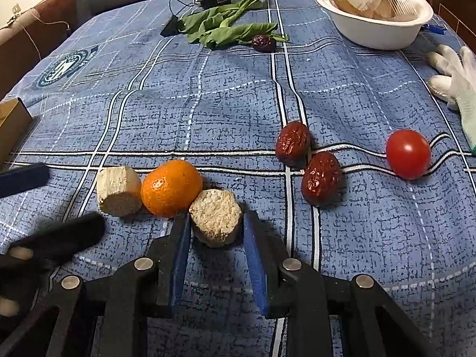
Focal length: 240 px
- The orange at <170, 189> is how far from the camera?
(A) 12.2 centimeters
(B) 23.1 centimeters
(C) 44.0 centimeters
- (A) 12.2 centimeters
- How wide is the orange at <170, 189> where the fingers would close on it?
(A) 3.5 centimeters
(B) 15.5 centimeters
(C) 7.3 centimeters
- (A) 3.5 centimeters
- Which is closest to the camera between the white bowl at <370, 33> and the red fruit at <408, 151>?
(A) the red fruit
(B) the white bowl
- (A) the red fruit
